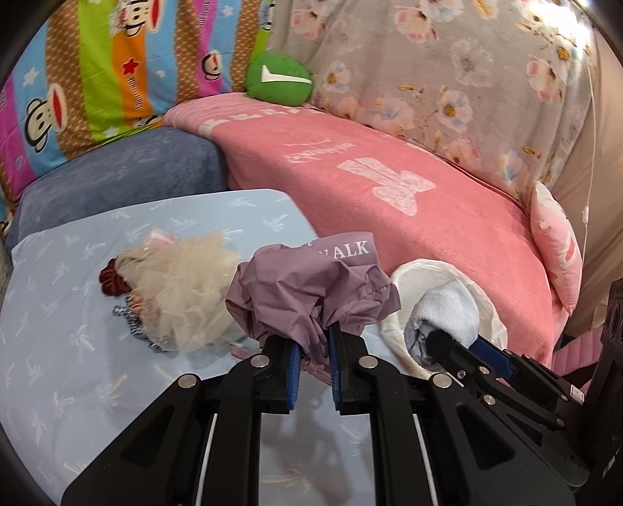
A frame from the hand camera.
Please report the distance between the lens and the green cushion seen at 278,80. (in cm) Round it. Say it as you would aloud.
ninety-four centimetres
Find the distance between the crumpled purple cloth seen at 312,292 and the camera. (in cm) Round it. Say it as you would aloud.
ten centimetres
Depth of the dark red scrunchie seen at 111,278 from the viewer, in cm? Round it. Say it as you would aloud.
twenty-two centimetres
From the green cushion seen at 278,80, how far is the pink-covered sofa seen at 389,187, in cm? Round it. Say it as you would aloud.
eighty-nine centimetres
Next, the distance between point 278,208 and the sock seen at 444,315. (in cm) Round it. Say it as you would aloud.
thirty-seven centimetres
What's the range from the camera to the pink-covered sofa seen at 389,187, in cm? Round it. Say it as you would aloud.
fifty-two centimetres
Hey, which is nearer the camera, the sock seen at 444,315 or the bin seen at 491,311?
the sock
